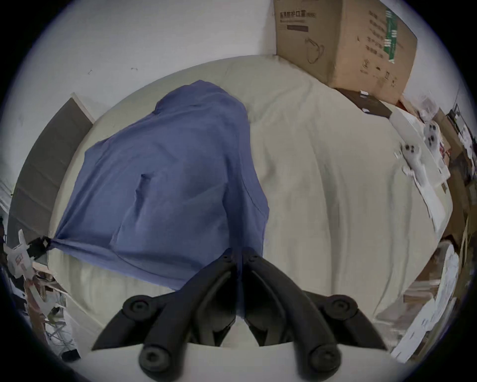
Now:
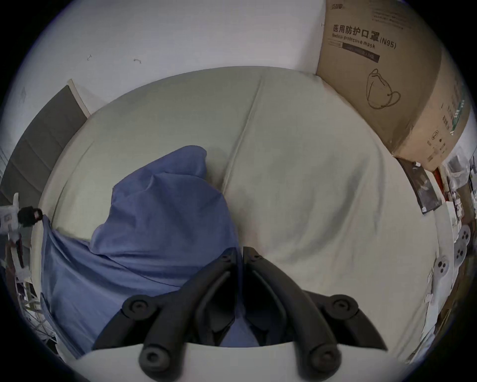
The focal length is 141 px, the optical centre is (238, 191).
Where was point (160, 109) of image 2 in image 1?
[167, 92]
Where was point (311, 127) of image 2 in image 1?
[258, 80]
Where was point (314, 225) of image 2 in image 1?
[254, 106]
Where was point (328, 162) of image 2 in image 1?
[264, 89]
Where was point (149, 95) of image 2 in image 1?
[153, 89]
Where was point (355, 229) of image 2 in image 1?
[281, 106]
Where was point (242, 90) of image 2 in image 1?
[218, 73]
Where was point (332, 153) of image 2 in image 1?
[268, 87]
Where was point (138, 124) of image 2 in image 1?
[154, 102]
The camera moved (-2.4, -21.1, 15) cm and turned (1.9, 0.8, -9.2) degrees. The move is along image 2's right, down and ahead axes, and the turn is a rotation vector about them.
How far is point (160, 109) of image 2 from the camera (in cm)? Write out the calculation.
Same point in image 1: (167, 92)
Lens distortion: too large to triangulate
Depth ~ 29.1 cm
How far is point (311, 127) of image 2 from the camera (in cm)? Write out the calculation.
Same point in image 1: (258, 80)
Lens distortion: too large to triangulate
Depth ~ 22.5 cm
